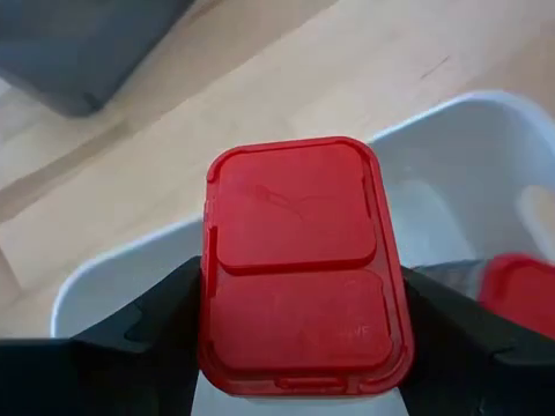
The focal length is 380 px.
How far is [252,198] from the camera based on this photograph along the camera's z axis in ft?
0.32

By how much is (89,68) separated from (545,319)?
0.24m

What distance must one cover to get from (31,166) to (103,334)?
21.8 cm

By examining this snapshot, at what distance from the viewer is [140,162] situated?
23.2cm

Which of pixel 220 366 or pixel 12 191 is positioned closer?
pixel 220 366

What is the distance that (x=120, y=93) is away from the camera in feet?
0.79

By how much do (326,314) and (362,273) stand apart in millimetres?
12

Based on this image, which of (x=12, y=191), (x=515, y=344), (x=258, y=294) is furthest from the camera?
(x=12, y=191)

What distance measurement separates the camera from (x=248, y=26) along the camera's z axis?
0.25 m

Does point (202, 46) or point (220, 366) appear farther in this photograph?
point (202, 46)

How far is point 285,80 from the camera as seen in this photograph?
0.25 m

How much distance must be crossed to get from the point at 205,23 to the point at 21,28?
0.388ft

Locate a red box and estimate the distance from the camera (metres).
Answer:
(301, 265), 0.088 metres

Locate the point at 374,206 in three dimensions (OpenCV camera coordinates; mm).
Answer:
(23, 0, 94)

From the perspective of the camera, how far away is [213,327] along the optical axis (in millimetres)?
83

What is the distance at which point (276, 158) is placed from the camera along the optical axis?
0.337 ft

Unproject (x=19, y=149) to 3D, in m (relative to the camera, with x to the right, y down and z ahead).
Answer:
(-0.170, -0.039, 0.232)

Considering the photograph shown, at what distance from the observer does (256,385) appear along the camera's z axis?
0.08m
